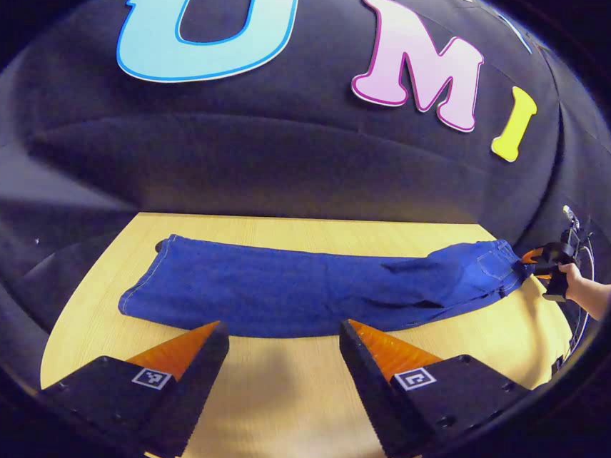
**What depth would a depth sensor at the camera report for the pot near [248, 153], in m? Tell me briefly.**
I'd need a view that shows the pot, and this one doesn't.

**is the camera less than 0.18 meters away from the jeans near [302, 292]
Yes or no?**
no

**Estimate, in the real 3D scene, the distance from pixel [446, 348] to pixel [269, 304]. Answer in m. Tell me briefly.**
Estimated: 0.315 meters.

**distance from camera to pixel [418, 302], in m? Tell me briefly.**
It's 0.354 meters away.

